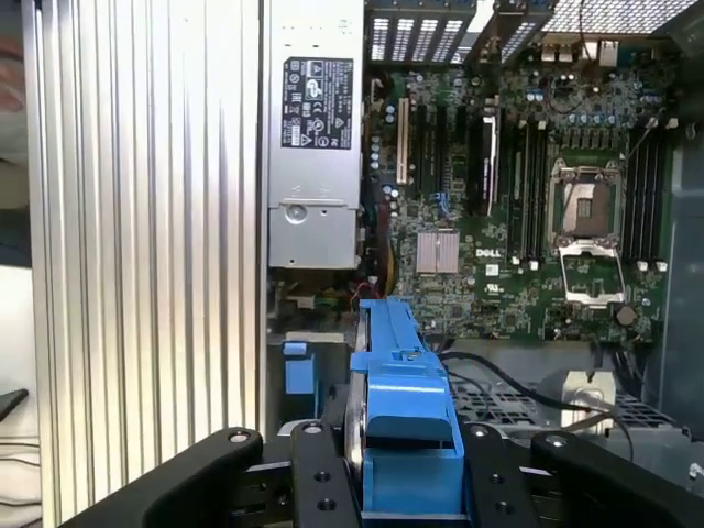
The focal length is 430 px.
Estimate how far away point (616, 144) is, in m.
0.44
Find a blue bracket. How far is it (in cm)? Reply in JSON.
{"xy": [414, 453], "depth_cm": 9.1}
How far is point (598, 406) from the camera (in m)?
0.39
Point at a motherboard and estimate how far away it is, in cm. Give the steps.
Position in the image: (531, 231)
Opposite edges: (514, 338), (523, 62)
Size in the image = √((523 − 514)² + (338 − 62)²) = 276 px
True size ≈ 29.1 cm
Distance from the camera = focal length × true size ÷ size in the image = 430 × 29.1 ÷ 276 = 45.3 cm
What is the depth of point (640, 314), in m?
0.46
